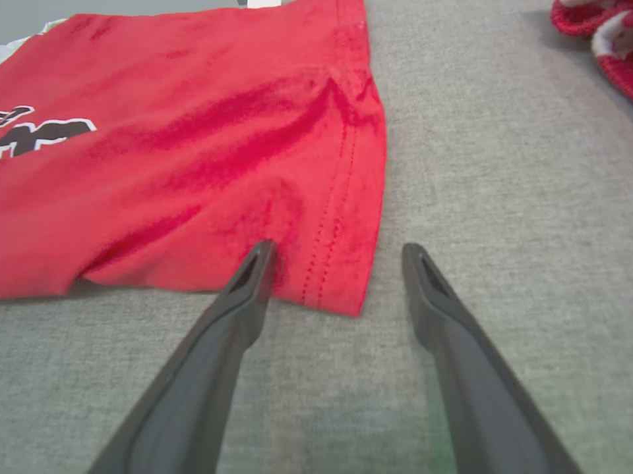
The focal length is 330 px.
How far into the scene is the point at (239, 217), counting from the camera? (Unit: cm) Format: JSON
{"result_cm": 11.9}

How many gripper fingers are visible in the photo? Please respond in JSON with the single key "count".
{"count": 2}

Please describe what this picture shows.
A red piece of fabric with a black and white print lies on a grey surface near a dark gripper, with a red and white item partly visible in the upper right corner.

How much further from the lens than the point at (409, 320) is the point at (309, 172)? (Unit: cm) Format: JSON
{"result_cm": 3.0}

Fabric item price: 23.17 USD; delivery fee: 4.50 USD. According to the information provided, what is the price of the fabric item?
23.17 USD

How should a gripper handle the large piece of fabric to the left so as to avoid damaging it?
Pinch its edge gently and lift slowly.

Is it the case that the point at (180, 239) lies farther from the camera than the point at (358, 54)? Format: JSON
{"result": false}

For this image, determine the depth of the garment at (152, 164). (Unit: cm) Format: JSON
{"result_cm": 13.9}

